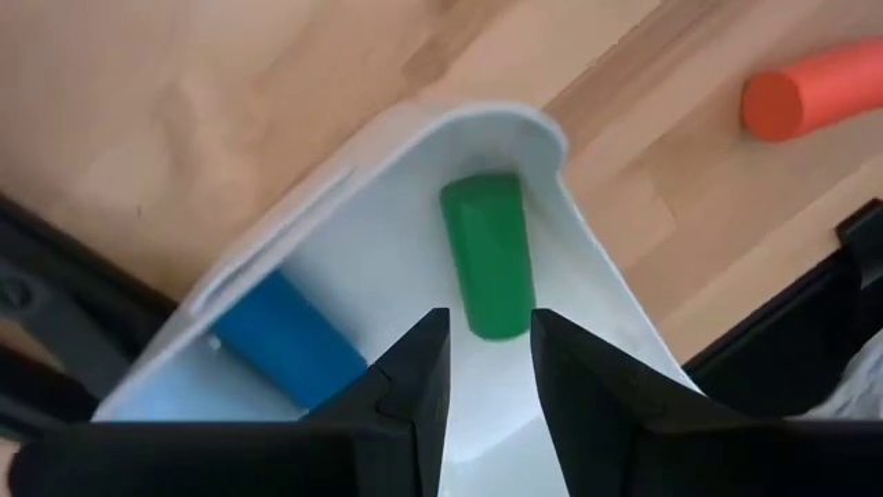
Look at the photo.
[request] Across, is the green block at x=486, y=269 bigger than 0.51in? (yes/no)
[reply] yes
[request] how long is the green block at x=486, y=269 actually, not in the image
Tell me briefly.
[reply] Around 2.6in long.
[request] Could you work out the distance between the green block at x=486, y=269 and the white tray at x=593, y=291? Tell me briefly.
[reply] Looks like 3.2in.
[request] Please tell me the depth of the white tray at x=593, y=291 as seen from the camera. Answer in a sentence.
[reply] The camera is 8.8in from the white tray at x=593, y=291.
